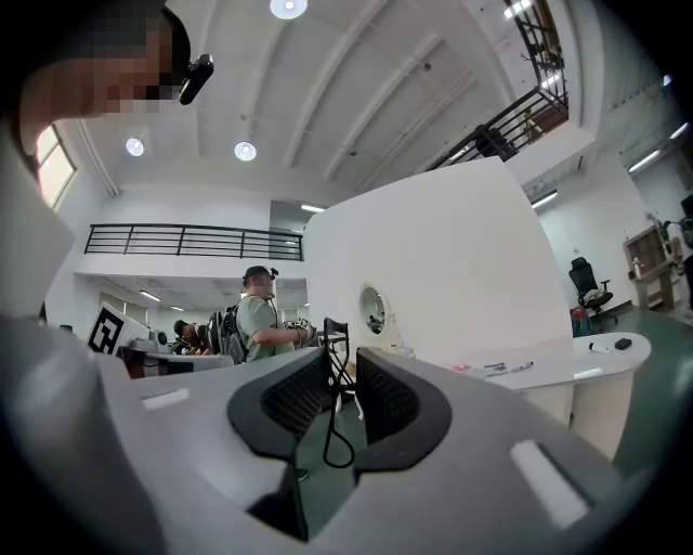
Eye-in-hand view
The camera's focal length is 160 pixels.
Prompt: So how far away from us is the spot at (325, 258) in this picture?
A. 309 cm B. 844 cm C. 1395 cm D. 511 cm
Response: A

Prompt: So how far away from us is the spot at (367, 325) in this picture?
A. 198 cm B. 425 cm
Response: A

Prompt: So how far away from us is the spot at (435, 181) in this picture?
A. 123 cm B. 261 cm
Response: A

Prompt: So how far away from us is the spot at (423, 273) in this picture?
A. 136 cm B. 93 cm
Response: A

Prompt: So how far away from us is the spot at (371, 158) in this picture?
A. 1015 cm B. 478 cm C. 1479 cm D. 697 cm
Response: B

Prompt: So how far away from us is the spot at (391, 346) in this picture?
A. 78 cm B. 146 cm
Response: B

